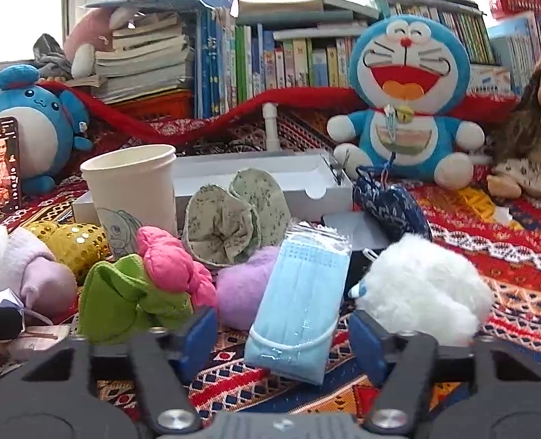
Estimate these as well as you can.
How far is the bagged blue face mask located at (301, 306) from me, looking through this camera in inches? 6.8 in.
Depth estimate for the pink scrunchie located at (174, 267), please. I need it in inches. 6.7 in.
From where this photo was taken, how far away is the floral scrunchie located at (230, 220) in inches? 11.1 in.
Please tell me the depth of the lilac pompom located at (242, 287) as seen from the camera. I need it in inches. 8.2 in.
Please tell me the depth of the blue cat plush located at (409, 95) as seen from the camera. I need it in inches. 17.3 in.
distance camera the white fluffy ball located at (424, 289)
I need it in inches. 6.6 in.
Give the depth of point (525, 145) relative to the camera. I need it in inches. 16.0 in.
